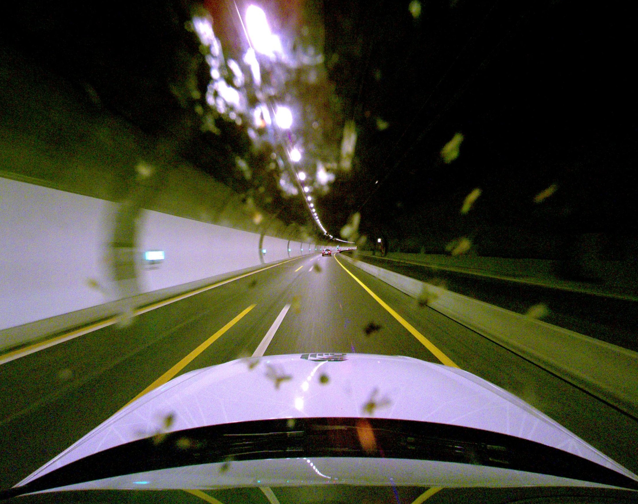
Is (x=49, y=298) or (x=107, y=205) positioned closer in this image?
(x=49, y=298)

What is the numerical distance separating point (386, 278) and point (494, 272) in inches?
289

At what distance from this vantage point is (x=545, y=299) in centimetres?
794

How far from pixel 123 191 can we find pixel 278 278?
7746 mm

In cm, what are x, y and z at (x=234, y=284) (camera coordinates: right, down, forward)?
(-367, 139, 1233)

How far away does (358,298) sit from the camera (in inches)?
334

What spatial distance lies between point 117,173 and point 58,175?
1.76m

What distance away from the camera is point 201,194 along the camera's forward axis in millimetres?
13331

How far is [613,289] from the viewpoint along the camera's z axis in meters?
8.90

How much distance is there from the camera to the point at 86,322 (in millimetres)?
5950

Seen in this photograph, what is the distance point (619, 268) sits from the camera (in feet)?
31.5

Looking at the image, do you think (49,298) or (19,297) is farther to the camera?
(49,298)

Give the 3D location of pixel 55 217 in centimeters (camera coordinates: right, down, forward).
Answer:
(-644, -83, 688)

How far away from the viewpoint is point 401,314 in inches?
247

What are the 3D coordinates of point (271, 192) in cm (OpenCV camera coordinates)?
(-374, -467, 2215)

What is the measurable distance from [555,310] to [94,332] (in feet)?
32.5

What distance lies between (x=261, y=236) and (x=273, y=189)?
7925mm

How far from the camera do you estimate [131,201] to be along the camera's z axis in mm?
9327

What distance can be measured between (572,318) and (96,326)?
388 inches

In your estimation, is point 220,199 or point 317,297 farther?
point 220,199

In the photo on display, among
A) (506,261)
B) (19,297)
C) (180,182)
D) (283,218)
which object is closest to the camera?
(19,297)

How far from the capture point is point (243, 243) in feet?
75.7

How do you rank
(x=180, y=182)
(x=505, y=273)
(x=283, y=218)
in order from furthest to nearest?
(x=283, y=218) > (x=505, y=273) > (x=180, y=182)
